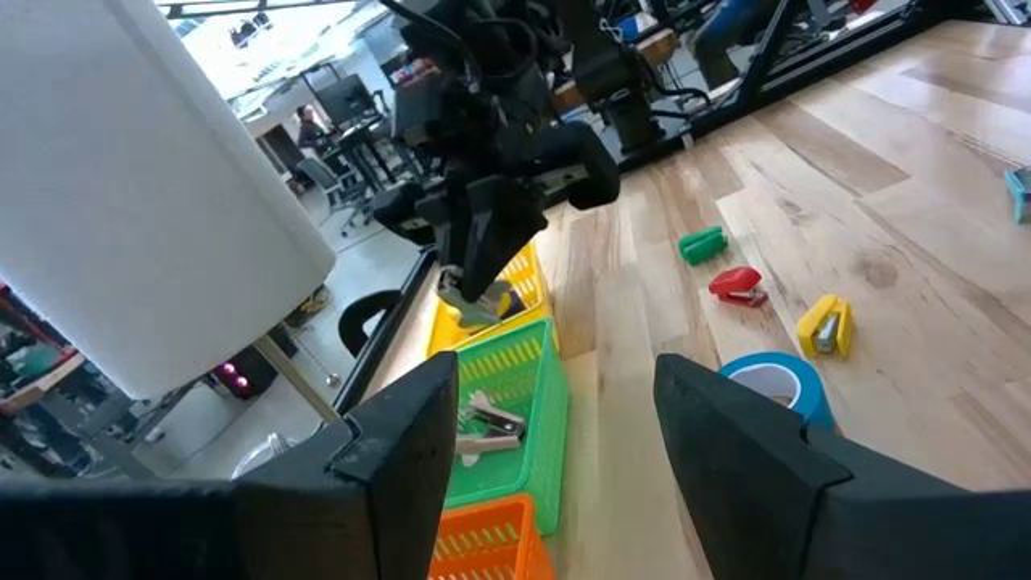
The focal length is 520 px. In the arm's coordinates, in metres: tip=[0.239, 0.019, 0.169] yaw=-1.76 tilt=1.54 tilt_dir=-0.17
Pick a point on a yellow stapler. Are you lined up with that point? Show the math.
Yellow stapler: at (825, 323)
Where the gripper would land if lowered vertically: below the image
Offset right in the image ~ 0.115 m
Offset up in the image ~ 0.184 m
Image right, in the arm's axes = (cos(yaw), sin(yaw)) = (cos(-1.76), sin(-1.76)) = (-0.188, -0.982)
Image up, in the arm's axes = (-sin(yaw), cos(yaw)) = (0.982, -0.188)
Move = offset right * image right + offset up * image up = 0.115 * (-0.188, -0.982) + 0.184 * (0.982, -0.188) = (0.159, -0.148) m
New position = tip + move = (0.239, 0.019) + (0.159, -0.148) = (0.398, -0.129) m
Distance to move = sqrt(0.159**2 + (-0.148)**2) = 0.217 m
Lined up (within 0.02 m)? 0.217 >= 0.02, so no
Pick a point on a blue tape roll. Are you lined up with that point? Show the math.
Blue tape roll: at (778, 376)
Where the gripper would land if lowered vertically: below the image
Offset right in the image ~ 0.073 m
Offset up in the image ~ 0.152 m
Image right, in the arm's axes = (cos(yaw), sin(yaw)) = (cos(-1.76), sin(-1.76)) = (-0.188, -0.982)
Image up, in the arm's axes = (-sin(yaw), cos(yaw)) = (0.982, -0.188)
Move = offset right * image right + offset up * image up = 0.073 * (-0.188, -0.982) + 0.152 * (0.982, -0.188) = (0.136, -0.100) m
New position = tip + move = (0.239, 0.019) + (0.136, -0.100) = (0.375, -0.081) m
Distance to move = sqrt(0.136**2 + (-0.100)**2) = 0.169 m
Lined up (within 0.02 m)? 0.169 >= 0.02, so no
